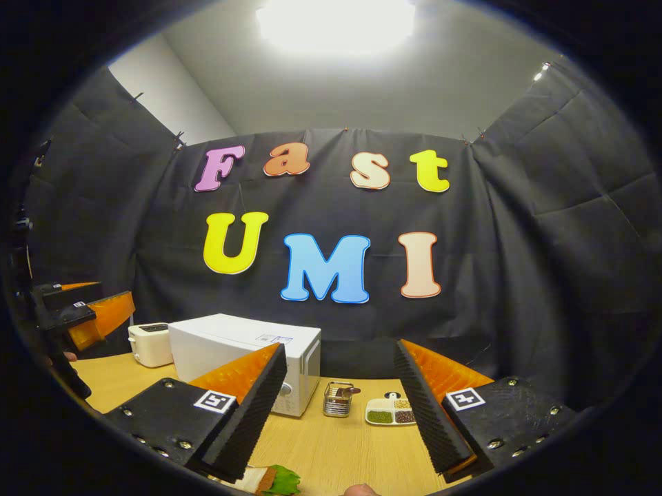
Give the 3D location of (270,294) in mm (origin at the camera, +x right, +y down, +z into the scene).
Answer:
(-243, 210, 842)

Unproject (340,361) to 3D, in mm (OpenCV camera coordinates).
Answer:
(34, 496, 748)

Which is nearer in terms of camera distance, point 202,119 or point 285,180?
point 285,180

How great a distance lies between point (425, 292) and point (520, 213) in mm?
539

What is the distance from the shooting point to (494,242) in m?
0.76

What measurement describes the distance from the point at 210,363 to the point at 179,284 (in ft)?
2.04

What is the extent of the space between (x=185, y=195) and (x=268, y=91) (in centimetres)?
178.5

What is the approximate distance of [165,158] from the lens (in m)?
1.06

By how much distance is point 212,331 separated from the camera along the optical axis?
51.5cm

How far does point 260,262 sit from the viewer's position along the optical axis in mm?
876

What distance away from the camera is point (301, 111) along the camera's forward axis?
82.28 inches

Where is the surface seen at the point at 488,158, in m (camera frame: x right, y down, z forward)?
(0.748, -0.500, 0.778)

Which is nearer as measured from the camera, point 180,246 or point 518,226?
point 518,226

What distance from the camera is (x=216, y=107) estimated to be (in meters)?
1.89

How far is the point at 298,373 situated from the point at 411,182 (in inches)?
36.44

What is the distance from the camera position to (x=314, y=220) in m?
0.90

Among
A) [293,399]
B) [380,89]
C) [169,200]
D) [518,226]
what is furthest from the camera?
[380,89]

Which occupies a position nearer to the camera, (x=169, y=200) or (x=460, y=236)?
(x=460, y=236)

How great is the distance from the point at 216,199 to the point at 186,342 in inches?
30.46

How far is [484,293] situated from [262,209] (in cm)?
102.8

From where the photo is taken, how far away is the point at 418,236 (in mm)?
843

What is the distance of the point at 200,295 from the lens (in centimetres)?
86.0

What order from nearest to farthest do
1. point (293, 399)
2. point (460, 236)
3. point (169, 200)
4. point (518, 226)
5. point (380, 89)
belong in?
1. point (293, 399)
2. point (518, 226)
3. point (460, 236)
4. point (169, 200)
5. point (380, 89)
